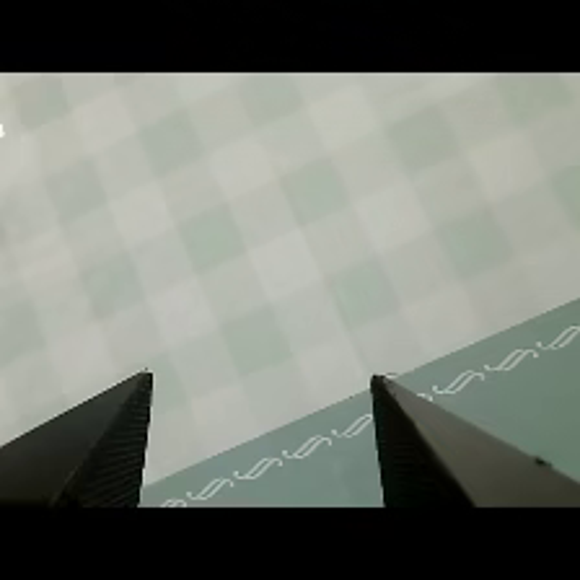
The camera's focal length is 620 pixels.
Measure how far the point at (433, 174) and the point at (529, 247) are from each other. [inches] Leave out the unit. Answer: 3.0
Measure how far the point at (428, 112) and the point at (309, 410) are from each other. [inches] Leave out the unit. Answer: 8.4
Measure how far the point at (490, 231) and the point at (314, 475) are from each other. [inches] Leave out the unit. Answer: 7.6
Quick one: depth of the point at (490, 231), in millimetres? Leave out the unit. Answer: 399
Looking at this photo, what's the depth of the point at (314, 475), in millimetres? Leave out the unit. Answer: 395
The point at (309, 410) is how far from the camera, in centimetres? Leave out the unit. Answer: 40.1
